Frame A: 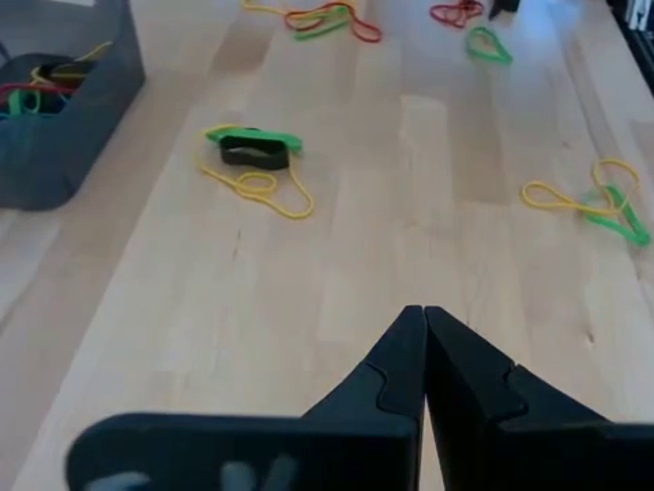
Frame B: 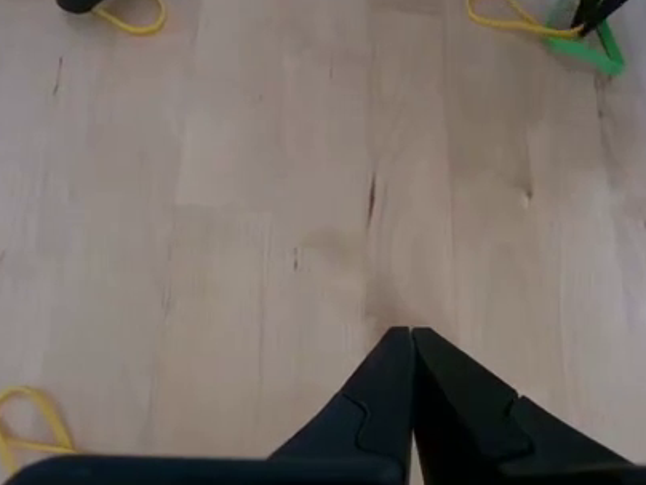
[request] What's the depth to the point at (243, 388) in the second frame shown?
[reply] I'd estimate 23 cm.
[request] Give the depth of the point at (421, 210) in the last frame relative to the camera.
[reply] Roughly 27 cm.
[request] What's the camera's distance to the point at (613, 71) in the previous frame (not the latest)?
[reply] It's 48 cm away.
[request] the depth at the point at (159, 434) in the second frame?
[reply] 22 cm.
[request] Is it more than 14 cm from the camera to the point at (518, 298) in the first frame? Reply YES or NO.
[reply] YES.
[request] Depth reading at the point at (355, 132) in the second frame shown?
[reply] I'd estimate 28 cm.
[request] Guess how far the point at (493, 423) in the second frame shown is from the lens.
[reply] 6 cm.
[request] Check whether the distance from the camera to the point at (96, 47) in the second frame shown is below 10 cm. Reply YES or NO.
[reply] NO.
